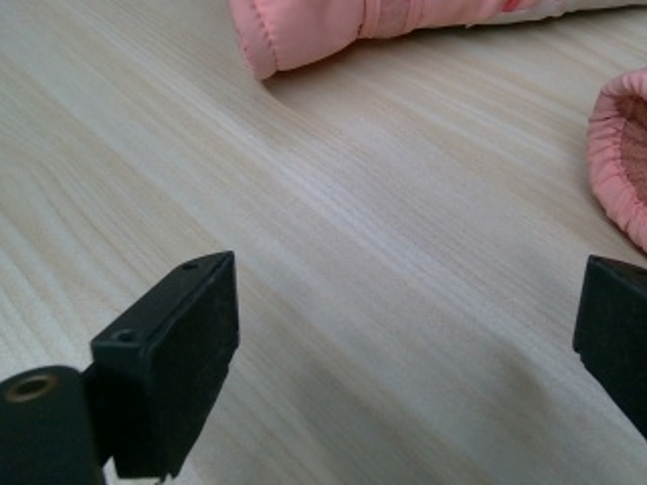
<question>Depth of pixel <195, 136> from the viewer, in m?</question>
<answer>0.161m.</answer>
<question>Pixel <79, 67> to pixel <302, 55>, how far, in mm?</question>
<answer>95mm.</answer>
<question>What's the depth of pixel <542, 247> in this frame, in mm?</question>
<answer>127mm.</answer>
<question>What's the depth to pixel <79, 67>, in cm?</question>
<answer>18.4cm.</answer>
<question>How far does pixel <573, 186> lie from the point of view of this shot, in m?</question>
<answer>0.135m.</answer>
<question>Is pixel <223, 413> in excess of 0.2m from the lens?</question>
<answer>No.</answer>
